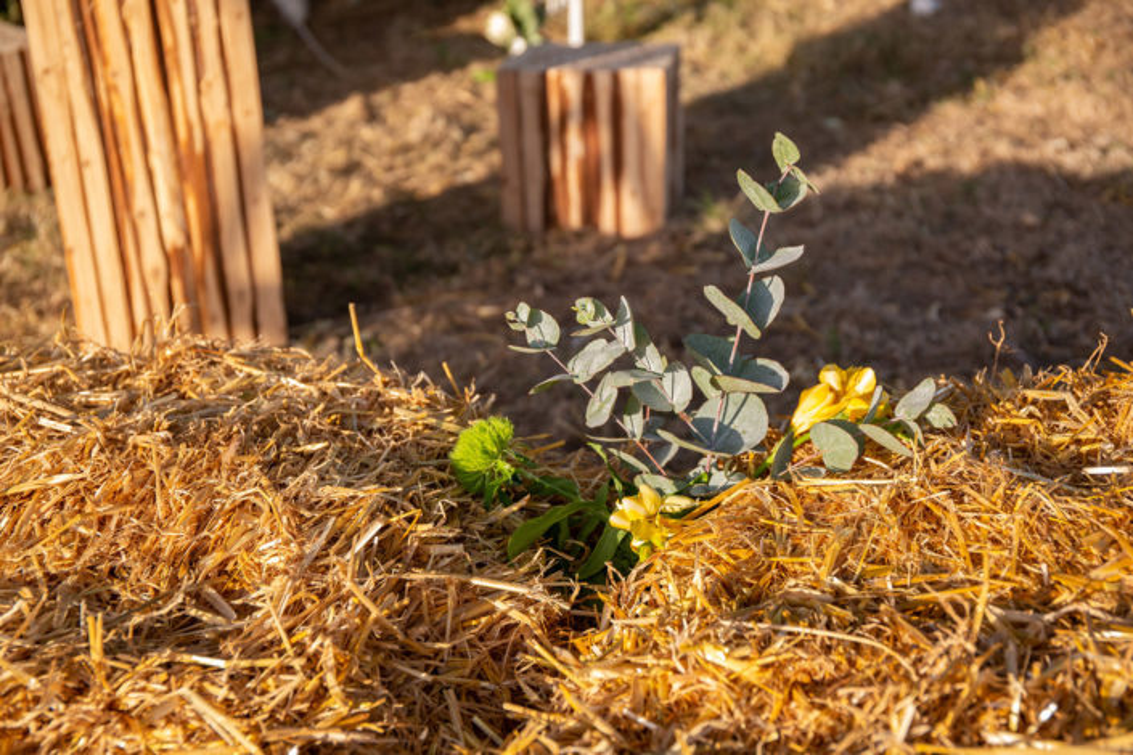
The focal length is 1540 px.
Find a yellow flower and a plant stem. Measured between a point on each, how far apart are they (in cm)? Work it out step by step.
Yellow flower: at (834, 397), depth ≈ 107.5 cm
Plant stem: at (616, 420), depth ≈ 106.9 cm
Offset in the image plane ≈ 15.3 cm
Depth offset = 107.5 - 106.9 = 0.6 cm
Straight-line distance = √(offset in the image plane² + depth offset²) = √(15.3² + 0.6²) = 15.3 cm
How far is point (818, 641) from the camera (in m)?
0.878
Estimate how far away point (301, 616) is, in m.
0.926
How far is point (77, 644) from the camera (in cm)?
90.2
